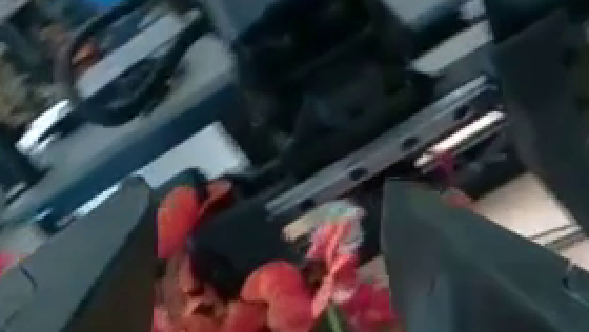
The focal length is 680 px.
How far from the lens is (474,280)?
8.1 centimetres

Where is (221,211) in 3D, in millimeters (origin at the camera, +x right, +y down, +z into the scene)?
(-24, 14, 223)

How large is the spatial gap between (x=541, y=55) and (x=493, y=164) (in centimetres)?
48.4

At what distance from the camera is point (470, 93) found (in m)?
0.235

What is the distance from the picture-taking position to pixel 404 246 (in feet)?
0.327

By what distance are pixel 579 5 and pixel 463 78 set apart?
0.042 m

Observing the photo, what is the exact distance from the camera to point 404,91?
230 mm

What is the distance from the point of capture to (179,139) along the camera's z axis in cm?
98.5

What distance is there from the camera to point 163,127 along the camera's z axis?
38.22 inches

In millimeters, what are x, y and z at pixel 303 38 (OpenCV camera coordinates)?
(2, -40, 213)

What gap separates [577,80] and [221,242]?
4.67 inches

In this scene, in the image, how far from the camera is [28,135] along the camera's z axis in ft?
3.597

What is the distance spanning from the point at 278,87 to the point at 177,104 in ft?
2.519

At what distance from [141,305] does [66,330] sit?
0.105 ft

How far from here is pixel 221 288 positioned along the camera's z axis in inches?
8.78

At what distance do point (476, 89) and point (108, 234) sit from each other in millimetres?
177

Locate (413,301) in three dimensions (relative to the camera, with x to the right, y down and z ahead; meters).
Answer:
(0.016, 0.018, 0.098)

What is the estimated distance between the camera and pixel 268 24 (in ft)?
0.637
